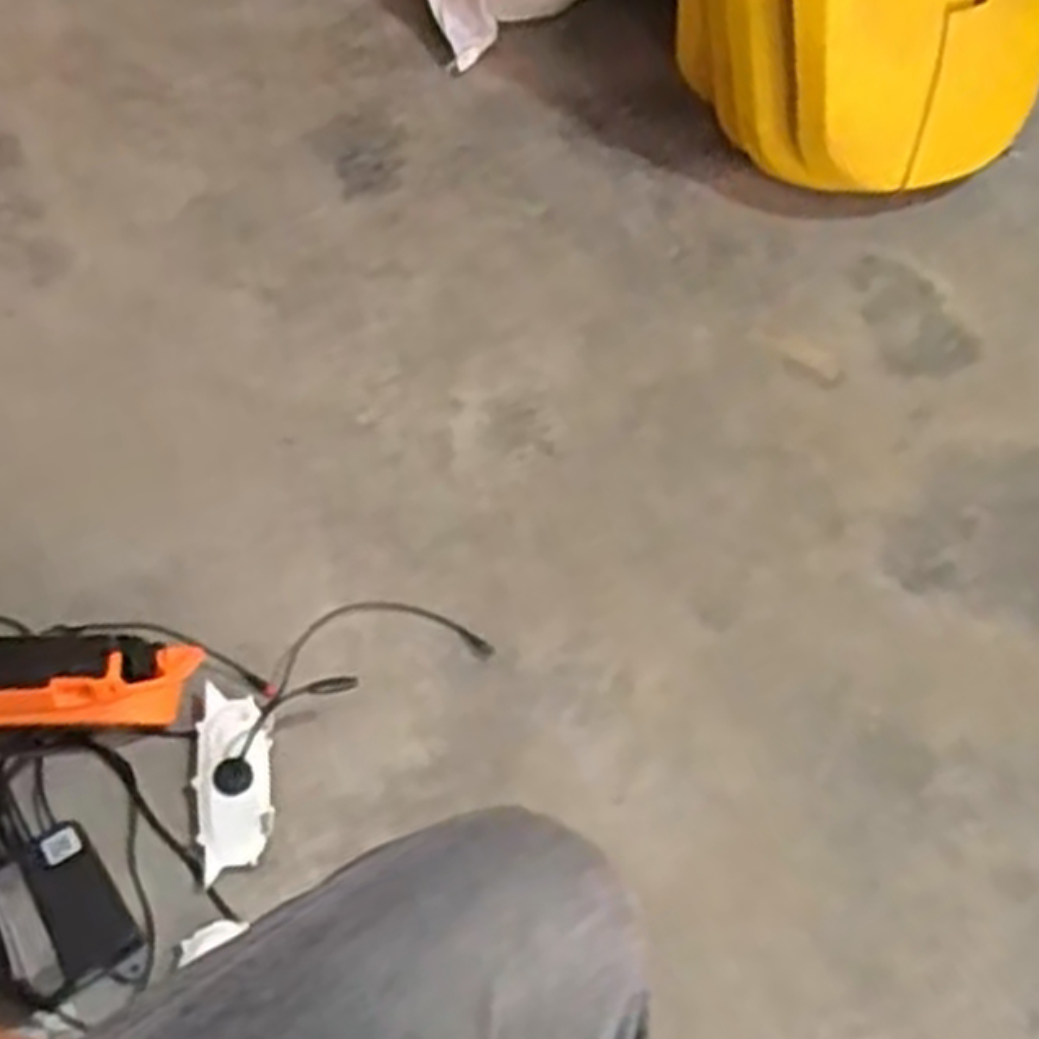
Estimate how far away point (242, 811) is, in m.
0.951
